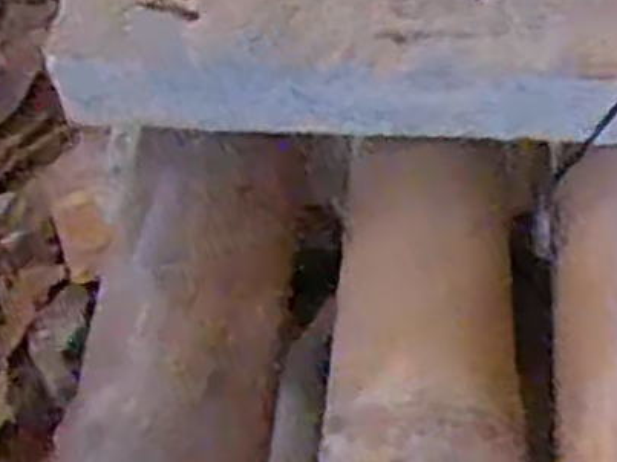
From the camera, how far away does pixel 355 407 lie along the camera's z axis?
0.328 meters

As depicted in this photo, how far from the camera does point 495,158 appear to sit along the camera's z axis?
355mm

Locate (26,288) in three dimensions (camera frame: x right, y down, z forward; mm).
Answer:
(-122, 24, 477)

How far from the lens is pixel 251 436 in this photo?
345 mm

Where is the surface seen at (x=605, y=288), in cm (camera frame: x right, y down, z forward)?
(9.5, 1.8, 34.1)

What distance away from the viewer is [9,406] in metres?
0.442

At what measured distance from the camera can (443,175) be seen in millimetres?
358

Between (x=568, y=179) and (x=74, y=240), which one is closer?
(x=568, y=179)

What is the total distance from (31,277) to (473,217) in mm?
217

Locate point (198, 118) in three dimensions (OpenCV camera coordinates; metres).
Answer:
(-0.036, -0.037, 0.356)

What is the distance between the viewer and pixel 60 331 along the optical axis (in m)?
0.458

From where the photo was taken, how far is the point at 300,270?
355 mm

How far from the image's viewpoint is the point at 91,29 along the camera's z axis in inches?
13.40

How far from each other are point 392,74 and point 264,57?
0.040 meters

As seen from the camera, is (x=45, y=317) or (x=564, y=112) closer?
(x=564, y=112)

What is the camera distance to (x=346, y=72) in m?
0.329

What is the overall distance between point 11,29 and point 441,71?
327 millimetres

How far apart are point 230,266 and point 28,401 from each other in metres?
0.137

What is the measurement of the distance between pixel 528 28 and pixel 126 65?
0.415 feet

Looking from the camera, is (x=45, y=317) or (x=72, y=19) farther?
(x=45, y=317)

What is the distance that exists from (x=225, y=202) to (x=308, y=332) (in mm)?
52
